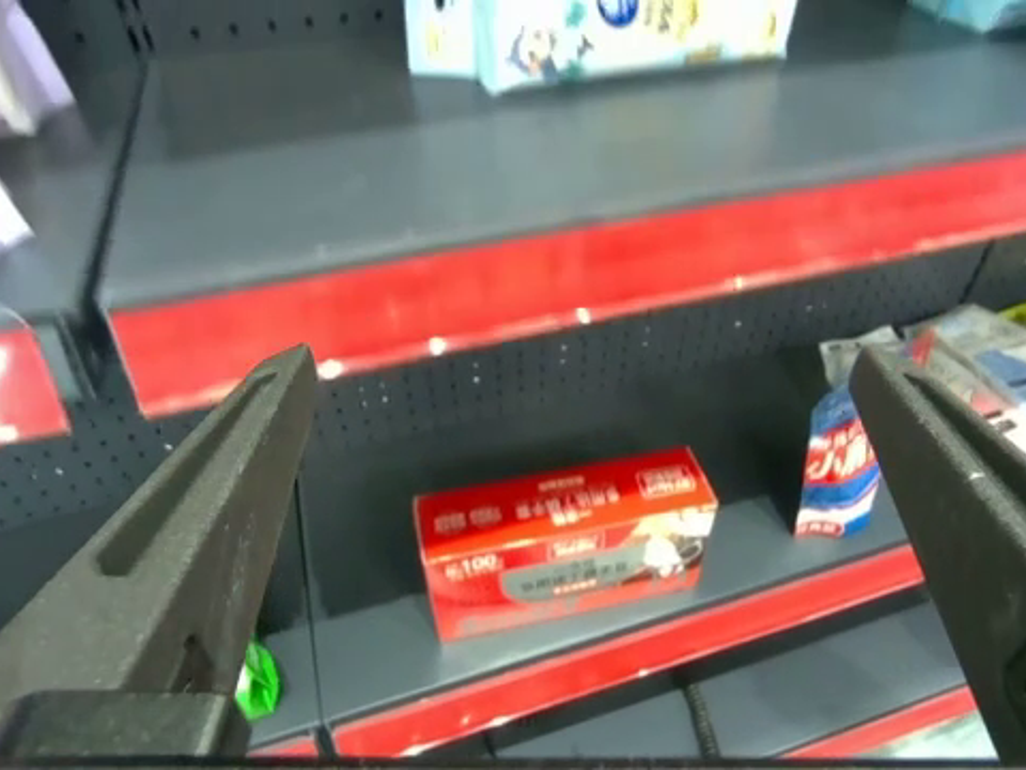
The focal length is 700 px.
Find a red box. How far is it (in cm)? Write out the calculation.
Location: (558, 544)
Edges: (426, 569), (716, 511)
Apparent size = √((716 - 426)² + (569 - 511)²) = 296 px
True size ≈ 23.8 cm
Depth = focal length × true size / apparent size = 700 × 23.8 / 296 = 56.3 cm
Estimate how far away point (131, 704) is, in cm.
6.2
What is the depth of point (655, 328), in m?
0.816
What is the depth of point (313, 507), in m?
0.737
